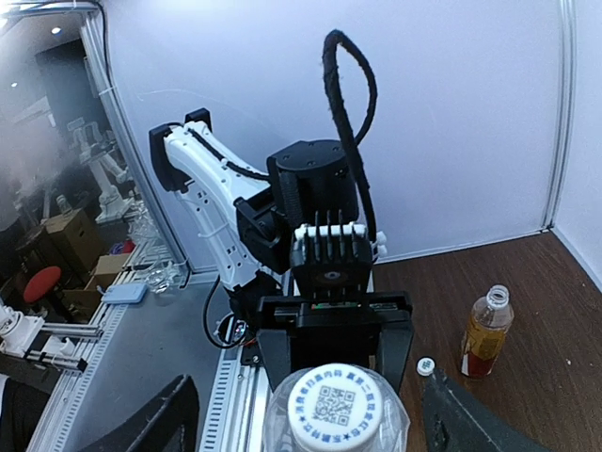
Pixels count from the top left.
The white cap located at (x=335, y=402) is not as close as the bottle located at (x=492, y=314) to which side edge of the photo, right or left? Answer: right
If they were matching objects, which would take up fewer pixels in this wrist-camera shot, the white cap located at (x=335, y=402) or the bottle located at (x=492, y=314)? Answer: the bottle
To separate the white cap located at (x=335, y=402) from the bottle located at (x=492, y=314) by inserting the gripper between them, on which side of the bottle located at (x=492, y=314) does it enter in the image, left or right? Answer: left
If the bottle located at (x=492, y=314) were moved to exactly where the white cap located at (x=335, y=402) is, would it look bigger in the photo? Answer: yes
